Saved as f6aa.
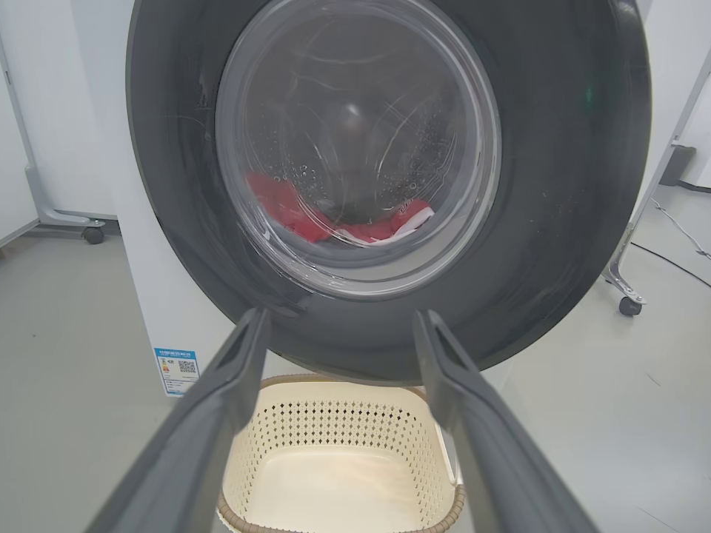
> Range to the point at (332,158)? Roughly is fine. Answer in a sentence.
It's 470 millimeters away.
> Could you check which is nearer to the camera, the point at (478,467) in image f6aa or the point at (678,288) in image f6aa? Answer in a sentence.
The closer one is the point at (478,467) in image f6aa.
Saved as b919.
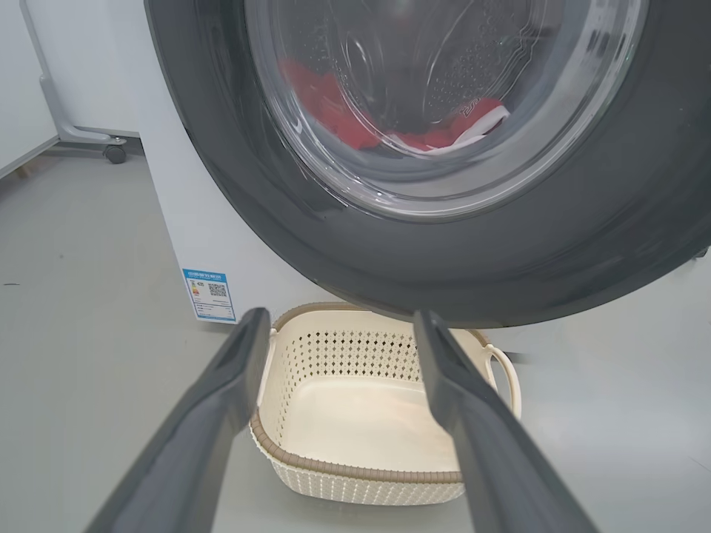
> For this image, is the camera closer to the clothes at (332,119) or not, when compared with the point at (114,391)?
yes
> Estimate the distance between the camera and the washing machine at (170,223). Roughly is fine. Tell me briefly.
Around 475 millimeters.
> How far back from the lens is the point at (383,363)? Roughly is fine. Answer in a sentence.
Its depth is about 540 millimeters.
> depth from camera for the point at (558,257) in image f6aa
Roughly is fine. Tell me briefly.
301 millimeters or so.
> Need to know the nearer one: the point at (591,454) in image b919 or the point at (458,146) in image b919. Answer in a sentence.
The point at (458,146) in image b919 is nearer the lens.
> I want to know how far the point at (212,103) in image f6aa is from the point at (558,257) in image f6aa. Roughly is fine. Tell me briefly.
Looks like 381 millimeters.
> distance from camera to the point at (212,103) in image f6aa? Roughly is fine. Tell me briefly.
Depth: 399 millimeters.
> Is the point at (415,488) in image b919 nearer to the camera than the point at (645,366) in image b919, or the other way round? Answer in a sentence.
The point at (415,488) in image b919 is nearer.
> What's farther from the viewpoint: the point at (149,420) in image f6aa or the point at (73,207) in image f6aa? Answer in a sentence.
The point at (73,207) in image f6aa sits farther back.
